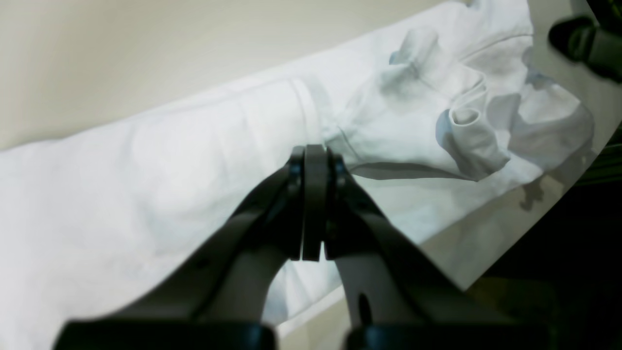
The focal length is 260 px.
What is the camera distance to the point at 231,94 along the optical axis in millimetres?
189

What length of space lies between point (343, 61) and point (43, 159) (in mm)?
215

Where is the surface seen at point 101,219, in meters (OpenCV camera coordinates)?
(-0.125, 0.025, 0.152)

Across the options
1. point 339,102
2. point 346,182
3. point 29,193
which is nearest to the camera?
point 346,182

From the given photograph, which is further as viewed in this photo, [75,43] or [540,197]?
[540,197]

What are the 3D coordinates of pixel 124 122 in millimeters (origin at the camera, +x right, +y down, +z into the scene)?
(-120, -35, 164)

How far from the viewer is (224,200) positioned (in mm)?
173

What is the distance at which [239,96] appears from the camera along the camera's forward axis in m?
0.185

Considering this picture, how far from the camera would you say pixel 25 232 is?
0.138 m

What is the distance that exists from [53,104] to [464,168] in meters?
0.297

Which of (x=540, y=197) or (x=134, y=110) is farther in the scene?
(x=540, y=197)

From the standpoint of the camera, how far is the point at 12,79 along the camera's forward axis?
14.8 cm

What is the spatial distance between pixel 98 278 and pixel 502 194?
13.35 inches

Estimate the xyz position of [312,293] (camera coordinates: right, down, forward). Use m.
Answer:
(-0.003, 0.081, 0.185)

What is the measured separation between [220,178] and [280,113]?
6.0 centimetres

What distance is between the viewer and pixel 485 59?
0.801 ft

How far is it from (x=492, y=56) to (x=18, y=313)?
38.5 centimetres

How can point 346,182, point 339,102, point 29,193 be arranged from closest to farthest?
point 346,182, point 29,193, point 339,102

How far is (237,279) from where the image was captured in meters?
0.064

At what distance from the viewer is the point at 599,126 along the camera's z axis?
1.154 feet

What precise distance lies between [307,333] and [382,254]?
0.147 metres

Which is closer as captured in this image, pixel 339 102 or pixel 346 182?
pixel 346 182

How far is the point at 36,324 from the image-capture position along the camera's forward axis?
0.133m
